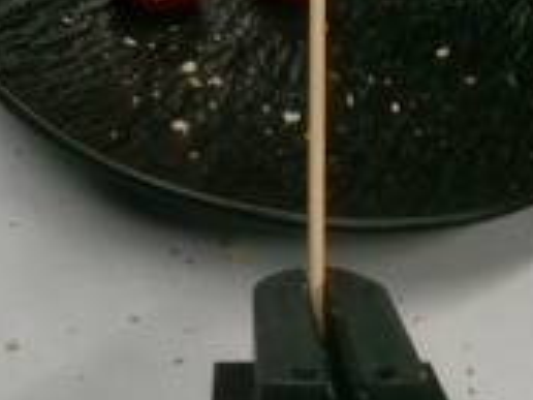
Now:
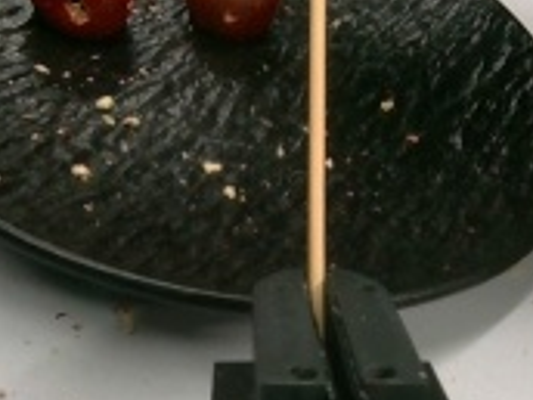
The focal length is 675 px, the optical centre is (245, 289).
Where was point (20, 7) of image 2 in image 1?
out of view
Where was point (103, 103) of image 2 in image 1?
[188, 68]
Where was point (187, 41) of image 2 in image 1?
[252, 8]
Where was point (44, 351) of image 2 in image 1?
[165, 282]
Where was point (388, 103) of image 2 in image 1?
[444, 51]
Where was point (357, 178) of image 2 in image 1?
[423, 118]
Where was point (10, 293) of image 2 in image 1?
[129, 236]
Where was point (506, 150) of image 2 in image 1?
out of view
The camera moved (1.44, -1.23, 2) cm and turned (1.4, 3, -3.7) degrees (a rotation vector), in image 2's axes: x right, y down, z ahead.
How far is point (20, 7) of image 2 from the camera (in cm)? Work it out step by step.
Same point in image 1: out of view, so can't triangulate
Depth ≈ 19.4 cm
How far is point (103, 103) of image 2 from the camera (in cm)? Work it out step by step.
Same point in image 1: (188, 68)
Lens distortion: small
Corrected for the turn = (188, 68) rotated by (-1.4, -3, 3.7) degrees = (167, 81)
Disparity in x = 167 - 103 = 64 px
Pixels from centre = 167 - 245 = -78 px
Depth = (focal length × move right - pixels from centre × move ahead) / disparity = (675 × 1.44 - (-78) × 2) / 64 = (972 - (-156)) / 64 = 1128 / 64 = 17.6 cm
